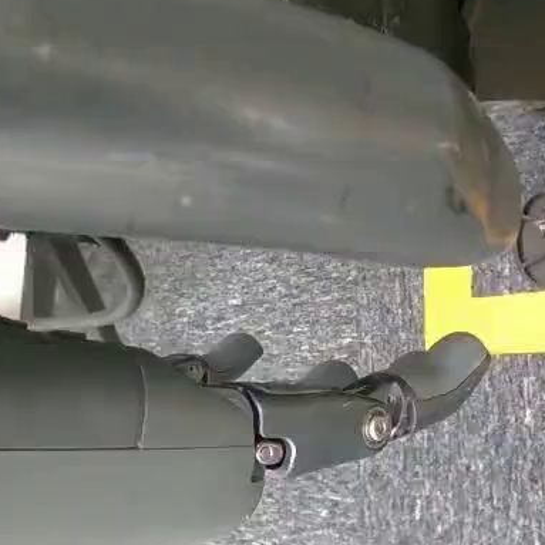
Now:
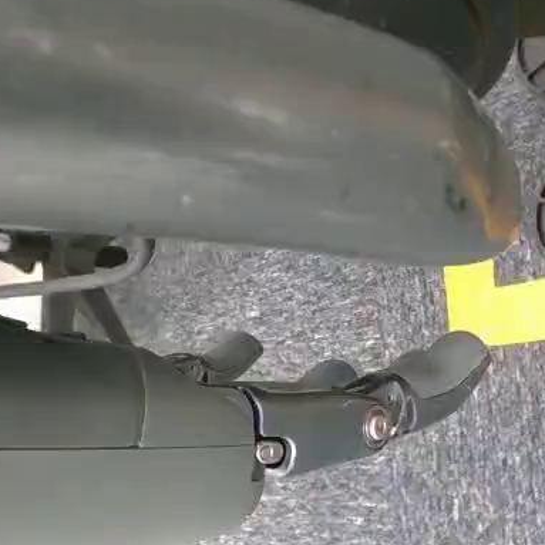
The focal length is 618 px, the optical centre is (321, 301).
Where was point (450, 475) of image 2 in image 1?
[415, 476]
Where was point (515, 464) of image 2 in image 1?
[478, 471]
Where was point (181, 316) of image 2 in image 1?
[163, 297]
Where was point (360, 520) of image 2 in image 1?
[325, 512]
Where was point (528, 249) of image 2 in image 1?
[507, 264]
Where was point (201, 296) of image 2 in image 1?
[184, 279]
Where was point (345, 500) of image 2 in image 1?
[311, 492]
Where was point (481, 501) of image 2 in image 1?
[443, 504]
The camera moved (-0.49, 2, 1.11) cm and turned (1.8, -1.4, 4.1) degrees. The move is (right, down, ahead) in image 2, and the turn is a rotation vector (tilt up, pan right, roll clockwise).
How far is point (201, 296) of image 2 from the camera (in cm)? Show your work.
In image 1: (184, 279)
Lens distortion: small
Corrected for the turn = (184, 279) rotated by (-1.8, 1.4, -4.1) degrees = (199, 308)
Parallax in y = 308 - 296 = 12 px
Pixels from centre = 308 - 301 = 7 px
Depth = (focal length × move down - pixels from centre × move ahead) / parallax = (618 × 2 - 7 × 1.11) / 12 = (1236 - 7.77) / 12 = 1228.23 / 12 = 102.4 cm
